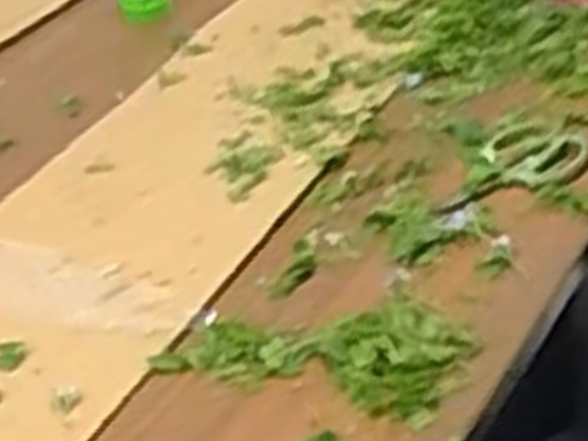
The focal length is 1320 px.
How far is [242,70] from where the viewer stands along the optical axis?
1653 mm

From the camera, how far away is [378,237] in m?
1.24

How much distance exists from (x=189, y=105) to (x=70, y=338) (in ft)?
1.68

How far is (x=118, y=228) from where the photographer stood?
51.36 inches

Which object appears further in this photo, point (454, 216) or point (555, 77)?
point (555, 77)

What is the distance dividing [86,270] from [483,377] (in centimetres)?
39.2

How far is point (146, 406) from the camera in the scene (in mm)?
1054

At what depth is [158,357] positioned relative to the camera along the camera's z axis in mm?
1096

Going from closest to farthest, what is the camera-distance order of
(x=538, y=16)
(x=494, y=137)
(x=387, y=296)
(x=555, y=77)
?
1. (x=387, y=296)
2. (x=494, y=137)
3. (x=555, y=77)
4. (x=538, y=16)

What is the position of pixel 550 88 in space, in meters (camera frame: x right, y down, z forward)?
(0.301, -0.155, 1.532)

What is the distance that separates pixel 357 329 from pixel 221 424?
147mm

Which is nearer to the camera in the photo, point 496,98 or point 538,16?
point 496,98

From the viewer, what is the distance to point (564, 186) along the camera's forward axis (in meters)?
1.30

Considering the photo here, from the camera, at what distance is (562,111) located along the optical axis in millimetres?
1467

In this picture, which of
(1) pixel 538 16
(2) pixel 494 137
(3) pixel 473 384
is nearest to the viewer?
(3) pixel 473 384

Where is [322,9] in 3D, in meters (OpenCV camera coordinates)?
(0.040, -0.296, 1.839)

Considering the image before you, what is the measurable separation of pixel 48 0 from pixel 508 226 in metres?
0.94

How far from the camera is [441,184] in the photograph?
4.381 ft

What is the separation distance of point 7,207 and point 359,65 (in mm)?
472

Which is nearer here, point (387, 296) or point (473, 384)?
point (473, 384)

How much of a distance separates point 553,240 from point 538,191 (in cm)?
9.5

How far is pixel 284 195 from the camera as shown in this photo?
52.80 inches

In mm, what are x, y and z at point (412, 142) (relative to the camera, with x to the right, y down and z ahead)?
(129, -85, 1430)
